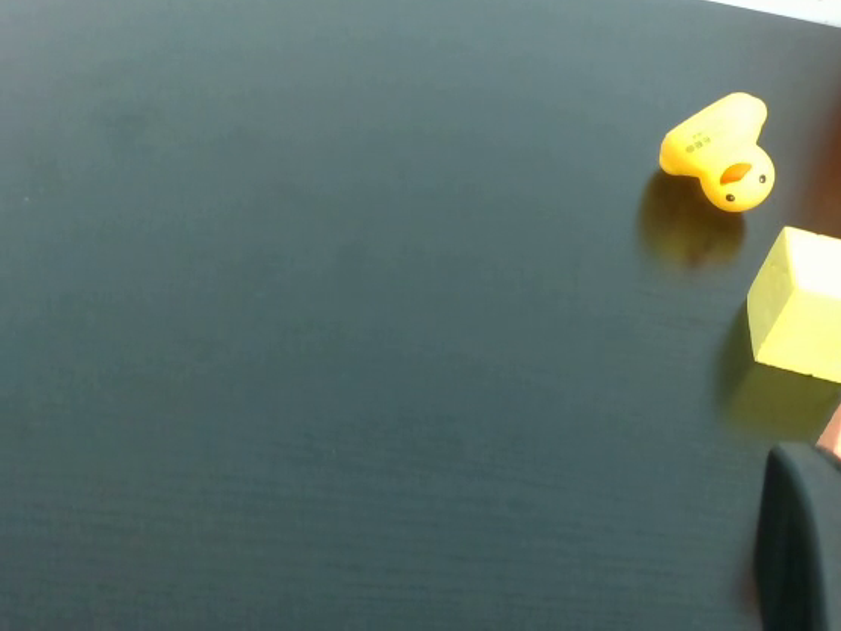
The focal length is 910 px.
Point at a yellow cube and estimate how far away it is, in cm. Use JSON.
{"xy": [822, 306], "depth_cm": 31.2}
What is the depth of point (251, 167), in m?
0.357
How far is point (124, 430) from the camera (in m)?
0.255
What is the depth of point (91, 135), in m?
0.350
